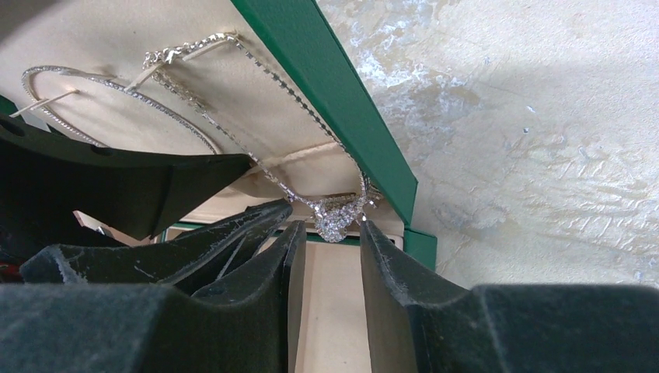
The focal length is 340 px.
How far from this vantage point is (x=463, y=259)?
22.2 cm

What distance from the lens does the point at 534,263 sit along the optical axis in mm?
201

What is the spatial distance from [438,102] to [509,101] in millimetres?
45

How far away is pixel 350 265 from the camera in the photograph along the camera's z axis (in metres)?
0.219

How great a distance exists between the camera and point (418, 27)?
248 millimetres

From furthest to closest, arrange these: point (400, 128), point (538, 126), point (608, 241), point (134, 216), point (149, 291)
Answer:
point (400, 128) → point (538, 126) → point (608, 241) → point (134, 216) → point (149, 291)

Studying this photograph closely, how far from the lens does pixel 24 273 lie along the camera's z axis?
0.295ft

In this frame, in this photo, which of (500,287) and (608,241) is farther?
(608,241)

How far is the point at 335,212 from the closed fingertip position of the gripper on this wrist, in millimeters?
34

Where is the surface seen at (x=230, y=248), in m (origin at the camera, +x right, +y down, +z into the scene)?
(-0.046, 0.025, 0.148)

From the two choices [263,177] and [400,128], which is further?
[400,128]

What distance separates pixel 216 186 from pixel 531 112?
7.67 inches

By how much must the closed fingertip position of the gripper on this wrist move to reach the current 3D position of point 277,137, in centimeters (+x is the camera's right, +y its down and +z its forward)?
(-2.6, -4.1, 1.0)

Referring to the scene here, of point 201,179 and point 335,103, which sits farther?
point 201,179

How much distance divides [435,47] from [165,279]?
0.225 metres

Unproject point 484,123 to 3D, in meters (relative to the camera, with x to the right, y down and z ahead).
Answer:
(0.097, -0.045, 0.221)

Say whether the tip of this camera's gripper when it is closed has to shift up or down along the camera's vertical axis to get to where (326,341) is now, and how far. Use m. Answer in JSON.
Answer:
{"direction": "down", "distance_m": 0.084}

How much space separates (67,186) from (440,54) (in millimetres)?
230

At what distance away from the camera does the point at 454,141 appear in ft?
0.755

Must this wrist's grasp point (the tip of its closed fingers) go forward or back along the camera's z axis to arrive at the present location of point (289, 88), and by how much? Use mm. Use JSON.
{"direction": "back", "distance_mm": 25}

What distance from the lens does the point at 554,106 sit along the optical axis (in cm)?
20.1

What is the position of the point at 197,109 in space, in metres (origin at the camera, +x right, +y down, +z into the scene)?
(-0.064, -0.038, 0.155)

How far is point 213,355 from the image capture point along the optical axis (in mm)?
47

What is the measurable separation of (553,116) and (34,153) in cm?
25.2

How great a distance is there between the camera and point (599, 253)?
0.608 feet

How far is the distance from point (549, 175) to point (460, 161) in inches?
2.08

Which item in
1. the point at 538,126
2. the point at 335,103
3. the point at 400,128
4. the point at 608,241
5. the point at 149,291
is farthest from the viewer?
the point at 400,128
